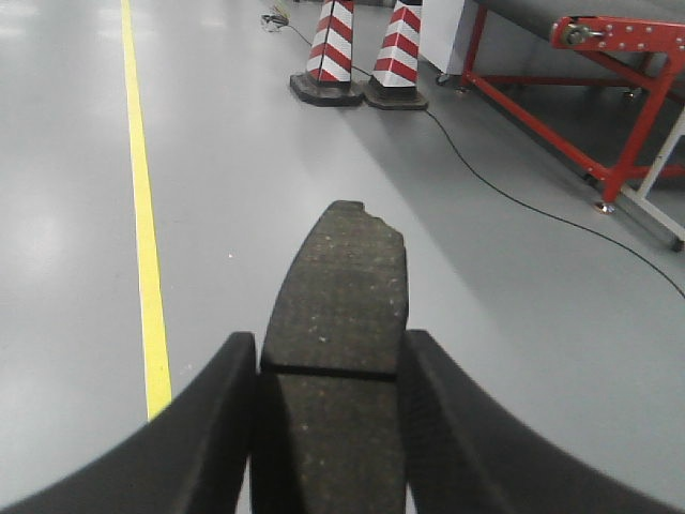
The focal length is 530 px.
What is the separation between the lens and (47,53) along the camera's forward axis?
9.454ft

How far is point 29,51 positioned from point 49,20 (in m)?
0.56

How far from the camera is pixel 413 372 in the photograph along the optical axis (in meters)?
0.11

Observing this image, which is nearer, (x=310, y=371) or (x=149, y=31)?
(x=310, y=371)

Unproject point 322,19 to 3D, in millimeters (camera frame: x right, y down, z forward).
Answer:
(-33, -1119, 2771)

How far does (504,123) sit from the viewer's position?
3005 mm

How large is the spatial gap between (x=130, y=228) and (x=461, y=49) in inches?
91.57

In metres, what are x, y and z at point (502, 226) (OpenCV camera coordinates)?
(0.693, -0.030, 2.114)

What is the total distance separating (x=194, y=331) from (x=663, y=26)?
72.34 inches

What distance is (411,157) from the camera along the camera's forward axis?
249.2 cm

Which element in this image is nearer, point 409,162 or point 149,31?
point 409,162

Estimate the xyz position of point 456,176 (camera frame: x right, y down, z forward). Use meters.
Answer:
(0.582, -0.265, 2.415)

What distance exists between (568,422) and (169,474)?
5.006ft

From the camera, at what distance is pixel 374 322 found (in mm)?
130

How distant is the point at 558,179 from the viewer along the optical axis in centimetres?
252.6

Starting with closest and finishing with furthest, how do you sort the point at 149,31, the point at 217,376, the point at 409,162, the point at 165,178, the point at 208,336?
the point at 217,376, the point at 208,336, the point at 165,178, the point at 409,162, the point at 149,31

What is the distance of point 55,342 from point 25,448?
29.7 cm

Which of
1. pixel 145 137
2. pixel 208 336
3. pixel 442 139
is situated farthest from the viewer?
pixel 442 139

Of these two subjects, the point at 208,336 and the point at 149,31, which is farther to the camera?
the point at 149,31

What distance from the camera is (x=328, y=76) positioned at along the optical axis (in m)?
2.85

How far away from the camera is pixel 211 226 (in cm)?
182.8

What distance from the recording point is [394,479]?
11.3cm

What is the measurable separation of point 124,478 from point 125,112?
2.59 meters
